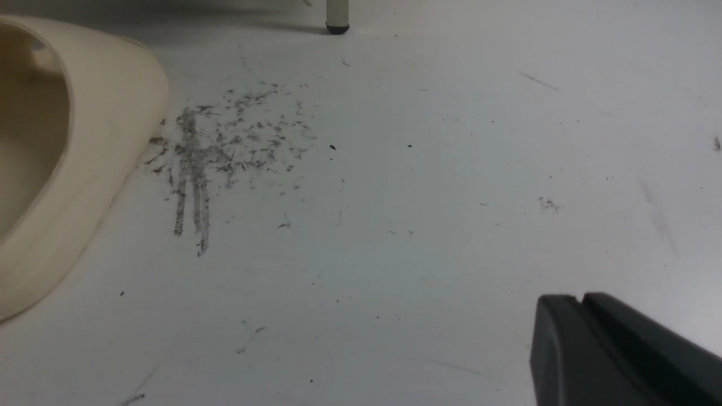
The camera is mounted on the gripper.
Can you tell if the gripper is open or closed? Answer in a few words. No, can't tell from this view
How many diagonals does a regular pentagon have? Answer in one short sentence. A regular pentagon has five diagonals.
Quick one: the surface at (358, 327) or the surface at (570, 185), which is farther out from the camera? the surface at (570, 185)
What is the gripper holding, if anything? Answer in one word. Nothing
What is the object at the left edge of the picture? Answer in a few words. A cream-coloured, rounded, hollow object
